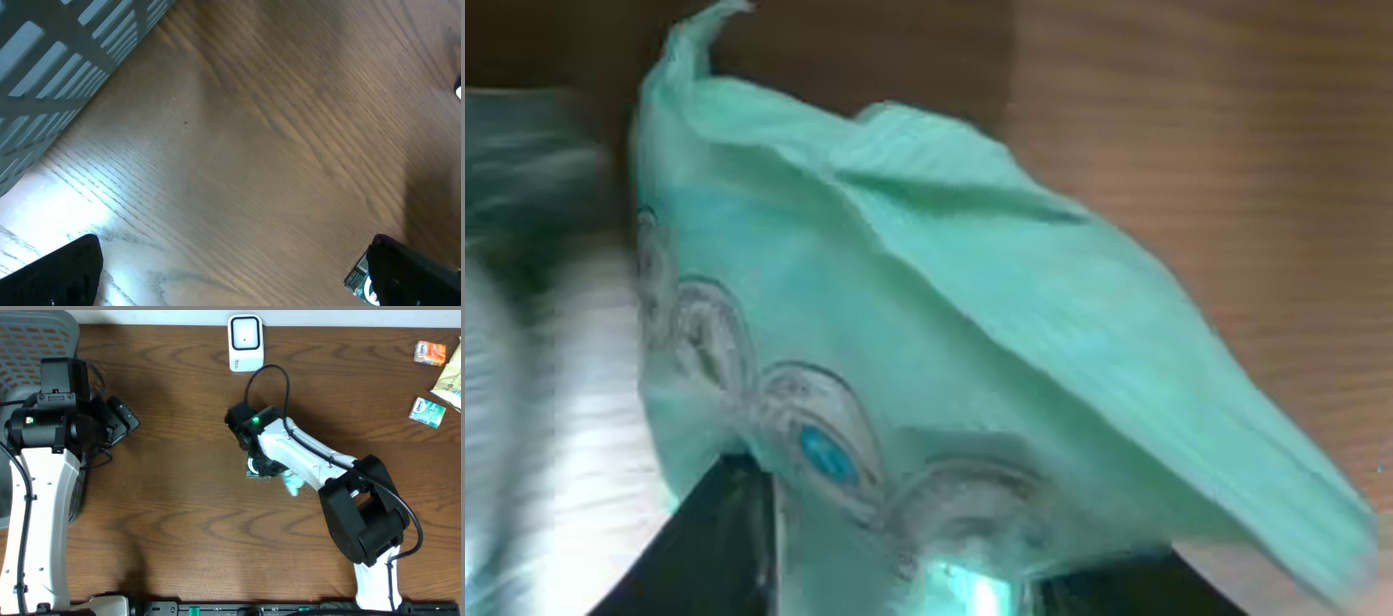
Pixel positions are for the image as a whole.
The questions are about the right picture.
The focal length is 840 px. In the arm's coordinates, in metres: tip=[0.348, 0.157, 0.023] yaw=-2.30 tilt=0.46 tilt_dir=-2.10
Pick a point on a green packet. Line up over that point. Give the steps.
Green packet: at (910, 324)
Spot straight below the gripper: (778, 359)
Offset right in the picture ≈ -0.003 m
Offset up in the picture ≈ 0.028 m
Picture right, in the arm's axes = (cos(yaw), sin(yaw)) = (cos(-2.30), sin(-2.30)) = (-0.666, -0.746)
Picture up, in the arm's axes = (-sin(yaw), cos(yaw)) = (0.746, -0.666)
Move = offset right × picture right + offset up × picture up = -0.003 × (-0.666, -0.746) + 0.028 × (0.746, -0.666) = (0.023, -0.016) m
Goal = tip + move = (0.348, 0.157) + (0.023, -0.016) = (0.371, 0.141) m
Distance to move = √(0.023² + (-0.016)²) = 0.028 m
Lined up before the move (within 0.02 m)? 0.028 ≥ 0.02, so no
